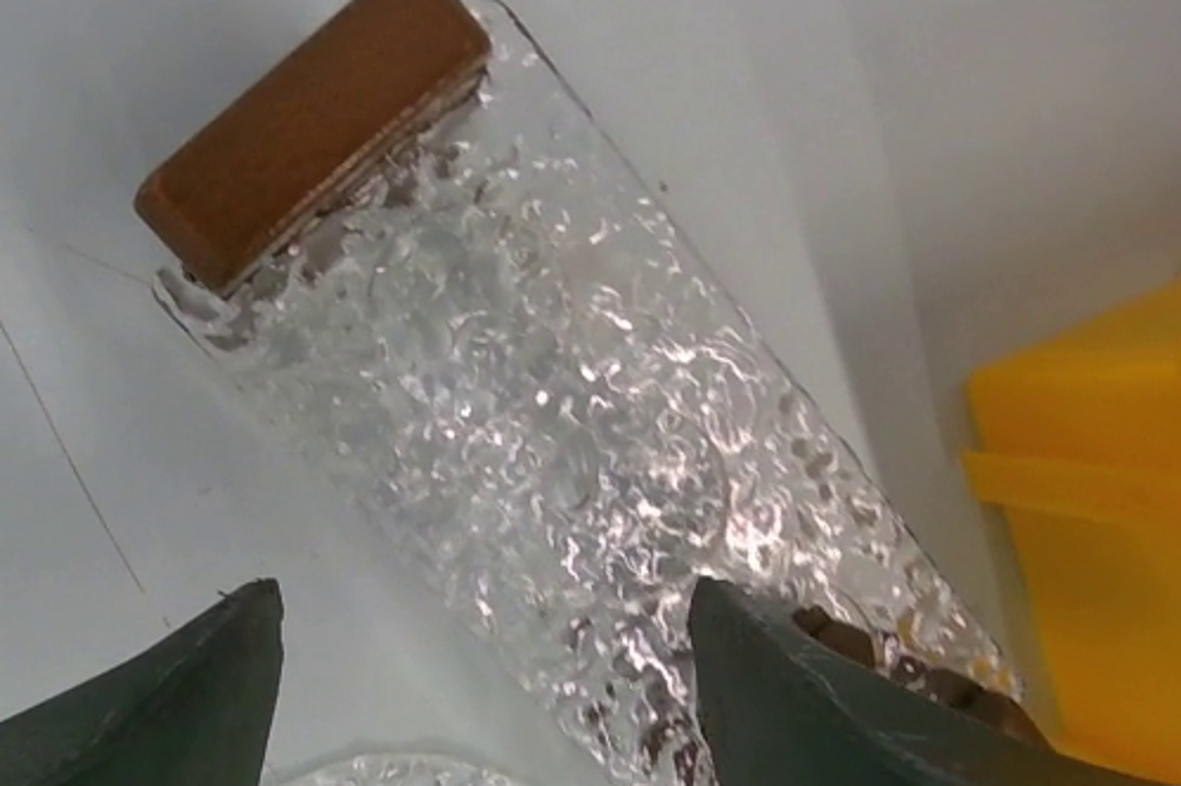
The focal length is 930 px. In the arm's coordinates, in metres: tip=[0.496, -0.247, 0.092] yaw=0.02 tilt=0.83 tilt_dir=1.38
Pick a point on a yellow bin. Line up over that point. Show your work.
Yellow bin: pixel (1111, 460)
Spot straight below the gripper: (422, 524)
Offset right in the image ~ 0.155 m
Offset up in the image ~ 0.014 m
Image right, in the arm's axes = (cos(yaw), sin(yaw)) = (cos(0.02), sin(0.02)) = (1.000, 0.020)
Image up, in the arm's axes = (-sin(yaw), cos(yaw)) = (-0.020, 1.000)
Move = offset right * image right + offset up * image up = 0.155 * (1.000, 0.020) + 0.014 * (-0.020, 1.000) = (0.155, 0.017) m
New position = tip + move = (0.496, -0.247) + (0.155, 0.017) = (0.651, -0.230) m
Distance to move = sqrt(0.155**2 + 0.017**2) = 0.156 m
Lined up already (within 0.02 m)? 0.156 >= 0.02, so no
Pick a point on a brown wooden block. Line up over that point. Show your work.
Brown wooden block: pixel (401, 53)
Spot straight below the gripper: (422, 524)
Offset right in the image ~ -0.012 m
Offset up in the image ~ 0.081 m
Image right, in the arm's axes = (cos(yaw), sin(yaw)) = (cos(0.02), sin(0.02)) = (1.000, 0.020)
Image up, in the arm's axes = (-sin(yaw), cos(yaw)) = (-0.020, 1.000)
Move = offset right * image right + offset up * image up = -0.012 * (1.000, 0.020) + 0.081 * (-0.020, 1.000) = (-0.014, 0.081) m
New position = tip + move = (0.496, -0.247) + (-0.014, 0.081) = (0.482, -0.166) m
Distance to move = sqrt((-0.014)**2 + 0.081**2) = 0.082 m
Lined up already (within 0.02 m)? 0.082 >= 0.02, so no
